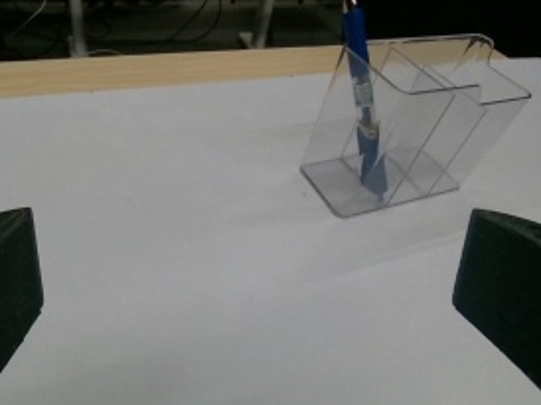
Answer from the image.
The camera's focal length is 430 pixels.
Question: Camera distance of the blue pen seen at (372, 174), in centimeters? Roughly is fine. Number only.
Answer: 27

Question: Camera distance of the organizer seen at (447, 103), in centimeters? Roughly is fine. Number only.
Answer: 25

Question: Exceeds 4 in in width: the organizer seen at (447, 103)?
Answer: yes

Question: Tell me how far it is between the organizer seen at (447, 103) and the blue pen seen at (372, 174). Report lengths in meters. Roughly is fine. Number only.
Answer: 0.06

